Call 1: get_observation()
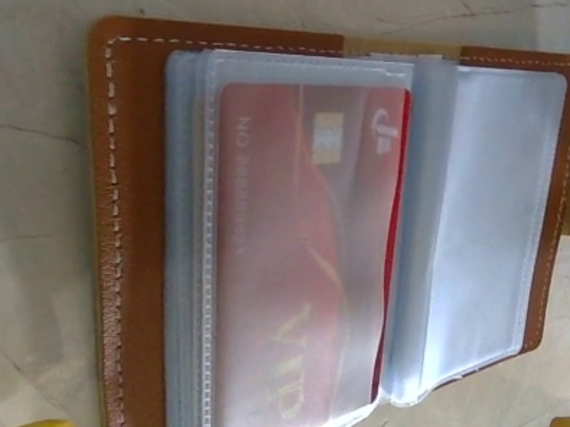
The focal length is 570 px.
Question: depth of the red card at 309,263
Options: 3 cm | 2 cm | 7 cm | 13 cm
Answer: 13 cm

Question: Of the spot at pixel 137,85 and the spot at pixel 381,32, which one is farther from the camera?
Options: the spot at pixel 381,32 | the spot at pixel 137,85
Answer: the spot at pixel 381,32

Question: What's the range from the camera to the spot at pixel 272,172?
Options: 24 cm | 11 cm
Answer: 11 cm

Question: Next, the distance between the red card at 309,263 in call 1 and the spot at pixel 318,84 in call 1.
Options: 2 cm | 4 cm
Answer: 4 cm

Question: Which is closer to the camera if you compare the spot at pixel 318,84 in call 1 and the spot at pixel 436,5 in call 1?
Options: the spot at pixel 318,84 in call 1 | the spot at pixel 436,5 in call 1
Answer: the spot at pixel 318,84 in call 1

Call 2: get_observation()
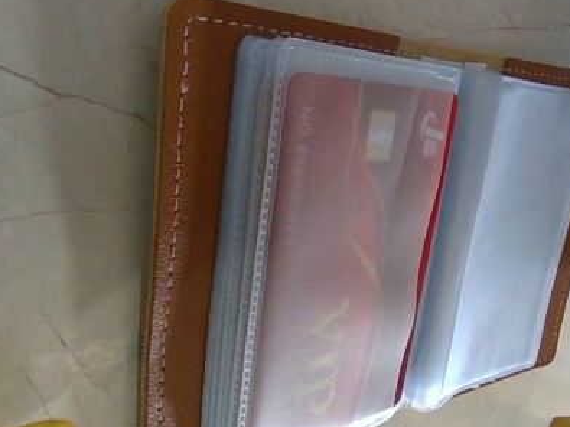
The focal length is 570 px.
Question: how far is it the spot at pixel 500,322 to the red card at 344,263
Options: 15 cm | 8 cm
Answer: 8 cm

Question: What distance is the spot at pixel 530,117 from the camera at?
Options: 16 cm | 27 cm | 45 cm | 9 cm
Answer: 16 cm

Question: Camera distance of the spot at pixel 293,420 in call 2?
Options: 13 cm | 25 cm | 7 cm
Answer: 13 cm

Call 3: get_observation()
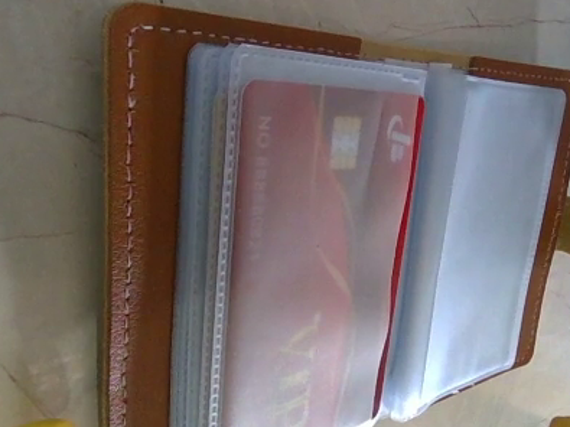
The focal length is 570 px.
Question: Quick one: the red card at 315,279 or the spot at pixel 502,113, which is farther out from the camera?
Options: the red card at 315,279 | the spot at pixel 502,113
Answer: the spot at pixel 502,113

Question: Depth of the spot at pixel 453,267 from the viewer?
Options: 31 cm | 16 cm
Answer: 16 cm

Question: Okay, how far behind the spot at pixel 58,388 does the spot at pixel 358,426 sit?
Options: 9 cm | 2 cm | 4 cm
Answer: 4 cm

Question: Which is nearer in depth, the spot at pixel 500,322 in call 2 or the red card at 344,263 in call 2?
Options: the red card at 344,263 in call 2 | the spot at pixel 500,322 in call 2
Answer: the red card at 344,263 in call 2

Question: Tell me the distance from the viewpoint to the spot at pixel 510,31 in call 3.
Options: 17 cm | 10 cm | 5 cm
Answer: 17 cm

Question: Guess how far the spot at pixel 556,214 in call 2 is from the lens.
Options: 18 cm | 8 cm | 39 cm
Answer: 18 cm

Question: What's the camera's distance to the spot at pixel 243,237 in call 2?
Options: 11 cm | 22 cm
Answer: 11 cm

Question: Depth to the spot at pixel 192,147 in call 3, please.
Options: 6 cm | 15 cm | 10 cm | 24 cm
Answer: 10 cm

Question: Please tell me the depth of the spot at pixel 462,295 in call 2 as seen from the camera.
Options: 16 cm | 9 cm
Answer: 16 cm

